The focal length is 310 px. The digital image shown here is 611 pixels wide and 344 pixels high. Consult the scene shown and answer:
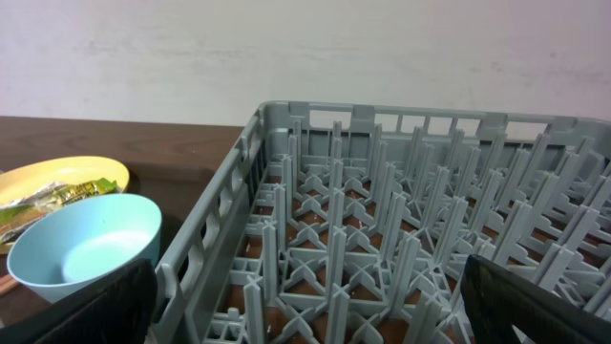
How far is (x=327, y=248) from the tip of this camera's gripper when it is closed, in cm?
21.9

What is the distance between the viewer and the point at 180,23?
1.738 feet

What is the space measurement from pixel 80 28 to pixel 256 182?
449mm

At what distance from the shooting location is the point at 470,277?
0.300ft

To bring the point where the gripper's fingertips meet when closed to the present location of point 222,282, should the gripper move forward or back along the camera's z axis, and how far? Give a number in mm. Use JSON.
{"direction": "forward", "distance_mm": 174}

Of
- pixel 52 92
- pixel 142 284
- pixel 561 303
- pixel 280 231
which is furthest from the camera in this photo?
pixel 52 92

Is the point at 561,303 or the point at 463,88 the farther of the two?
the point at 463,88

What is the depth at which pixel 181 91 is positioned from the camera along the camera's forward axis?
0.59m

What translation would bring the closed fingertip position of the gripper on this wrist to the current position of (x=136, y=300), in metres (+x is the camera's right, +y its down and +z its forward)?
(-0.046, 0.001, -0.009)

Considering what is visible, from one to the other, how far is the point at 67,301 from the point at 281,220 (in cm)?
22.7

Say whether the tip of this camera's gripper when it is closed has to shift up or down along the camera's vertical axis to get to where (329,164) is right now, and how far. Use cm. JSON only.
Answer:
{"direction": "up", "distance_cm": 4.3}

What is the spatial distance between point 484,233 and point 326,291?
0.692 ft

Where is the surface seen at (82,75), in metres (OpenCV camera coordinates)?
(-0.418, -0.181, 0.583)

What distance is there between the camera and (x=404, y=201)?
265 millimetres

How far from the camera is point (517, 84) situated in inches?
21.93

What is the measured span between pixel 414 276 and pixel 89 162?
45.1 cm

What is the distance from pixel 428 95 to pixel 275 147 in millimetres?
311

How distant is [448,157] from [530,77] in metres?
0.26

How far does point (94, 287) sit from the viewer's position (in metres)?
0.07

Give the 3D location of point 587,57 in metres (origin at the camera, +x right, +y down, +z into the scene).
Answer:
(0.491, -0.194, 0.530)

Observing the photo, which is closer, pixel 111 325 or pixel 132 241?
pixel 111 325

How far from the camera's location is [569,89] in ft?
1.83

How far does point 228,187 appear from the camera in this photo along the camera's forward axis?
0.971ft

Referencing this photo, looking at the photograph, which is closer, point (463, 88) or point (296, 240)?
point (296, 240)

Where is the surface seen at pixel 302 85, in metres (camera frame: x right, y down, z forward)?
(-0.001, -0.157, 0.571)

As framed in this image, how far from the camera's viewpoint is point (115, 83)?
587 mm

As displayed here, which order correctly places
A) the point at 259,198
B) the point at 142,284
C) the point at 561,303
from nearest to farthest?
the point at 561,303 → the point at 142,284 → the point at 259,198
